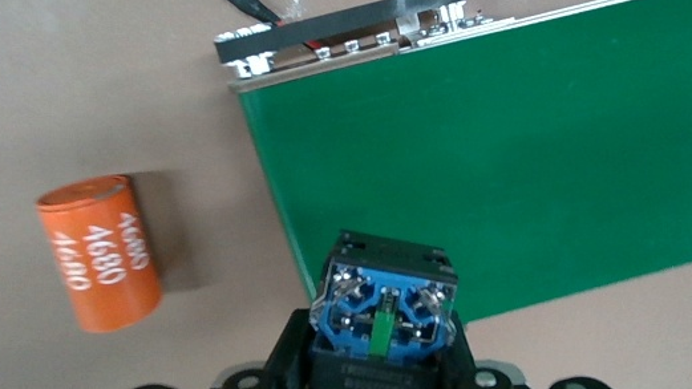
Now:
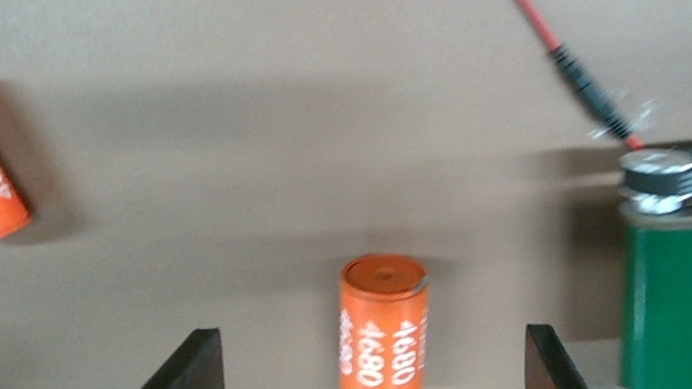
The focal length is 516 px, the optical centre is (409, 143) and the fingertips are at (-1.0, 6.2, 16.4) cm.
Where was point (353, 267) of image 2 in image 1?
[56, 191]
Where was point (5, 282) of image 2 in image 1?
out of view
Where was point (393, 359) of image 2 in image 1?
[92, 261]
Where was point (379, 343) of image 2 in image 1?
[74, 250]
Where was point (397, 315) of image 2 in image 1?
[82, 220]
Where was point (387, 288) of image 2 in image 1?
[70, 199]
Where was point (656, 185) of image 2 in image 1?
[232, 50]
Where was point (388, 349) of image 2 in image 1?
[85, 254]
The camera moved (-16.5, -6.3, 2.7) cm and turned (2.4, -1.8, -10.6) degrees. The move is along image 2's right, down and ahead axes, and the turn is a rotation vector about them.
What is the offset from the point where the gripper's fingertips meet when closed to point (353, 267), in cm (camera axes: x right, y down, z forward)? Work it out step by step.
In image 1: (56, 191)
Lens distortion: small
Without the rotation = (56, 191) rotated by (-2.4, 1.8, 10.6) degrees = (74, 148)
Parallax in x = 74 - 353 = -279 px
Pixels from centre = 74 - 409 = -335 px
Depth = (focal length * move right - pixels from centre * move ahead) / parallax = (516 * (-16.5) - (-335) * 2.7) / (-279) = (-8514 - (-904.5)) / (-279) = -7609.5 / (-279) = 27.3 cm
Right of the camera = (x - centre x) * depth / focal length = (353 - 409) * 27.3 / 516 = -3.0 cm
Down from the camera = (y - centre y) * depth / focal length = (267 - 143) * 27.3 / 516 = 6.6 cm
Offset = (right, down, depth) - fingertips = (-3.0, 6.6, 27.3) - (-1.0, 6.2, 16.4) = (-2.0, 0.4, 10.9) cm
Would closing now pinch that exact spot? no
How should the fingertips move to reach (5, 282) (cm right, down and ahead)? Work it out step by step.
In image 1: out of view, so can't triangulate
Estimated depth: about 28.7 cm
Right of the camera: about -22.7 cm
Down from the camera: about 7.8 cm
Offset = (right, down, depth) - fingertips = (-22.7, 7.8, 28.7) - (-1.0, 6.2, 16.4) = (-21.7, 1.6, 12.3) cm
Would closing now pinch that exact spot? no
